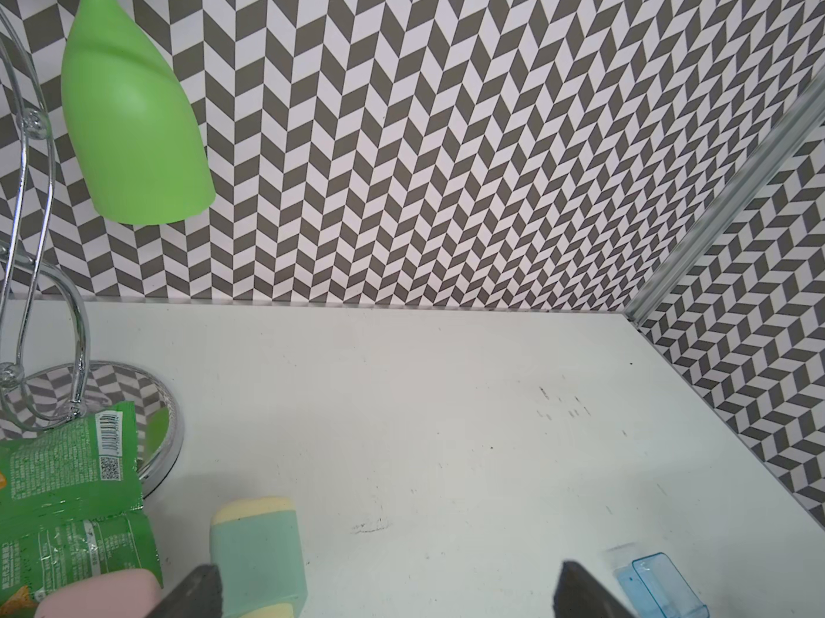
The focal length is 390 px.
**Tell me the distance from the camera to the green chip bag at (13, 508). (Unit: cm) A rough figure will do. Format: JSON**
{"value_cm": 24}

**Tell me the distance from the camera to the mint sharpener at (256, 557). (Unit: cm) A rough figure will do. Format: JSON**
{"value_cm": 24}

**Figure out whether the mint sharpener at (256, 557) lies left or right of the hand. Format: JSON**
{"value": "left"}

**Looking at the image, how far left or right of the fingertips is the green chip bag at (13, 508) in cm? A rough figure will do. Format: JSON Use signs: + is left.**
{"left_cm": 22}

